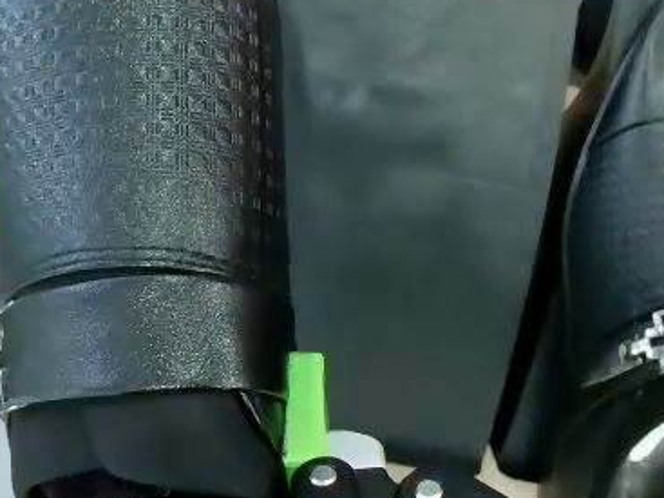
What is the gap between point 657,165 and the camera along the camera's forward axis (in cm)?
23.1

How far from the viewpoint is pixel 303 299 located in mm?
305

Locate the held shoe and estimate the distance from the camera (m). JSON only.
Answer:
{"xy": [129, 133], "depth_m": 0.116}

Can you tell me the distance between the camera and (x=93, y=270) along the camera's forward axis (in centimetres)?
11.4

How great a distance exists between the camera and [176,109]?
12.0 centimetres

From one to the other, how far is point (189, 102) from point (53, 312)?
4.7 cm

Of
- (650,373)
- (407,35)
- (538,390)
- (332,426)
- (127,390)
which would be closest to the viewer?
(127,390)

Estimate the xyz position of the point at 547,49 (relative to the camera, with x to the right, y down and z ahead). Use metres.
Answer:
(0.094, -0.084, 0.264)

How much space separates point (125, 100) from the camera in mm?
117

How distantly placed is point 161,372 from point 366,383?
0.207 meters

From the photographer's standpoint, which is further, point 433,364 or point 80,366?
point 433,364

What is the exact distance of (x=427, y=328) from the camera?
0.980 ft

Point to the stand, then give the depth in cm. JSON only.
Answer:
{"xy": [417, 171], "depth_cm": 28.4}

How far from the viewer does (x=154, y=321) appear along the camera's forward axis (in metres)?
0.113

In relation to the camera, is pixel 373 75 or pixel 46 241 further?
pixel 373 75

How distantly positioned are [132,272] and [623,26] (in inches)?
9.39

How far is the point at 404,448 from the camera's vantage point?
313mm

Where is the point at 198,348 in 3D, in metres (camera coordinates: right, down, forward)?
(-0.024, 0.018, 0.114)

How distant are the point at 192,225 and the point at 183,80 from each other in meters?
0.028
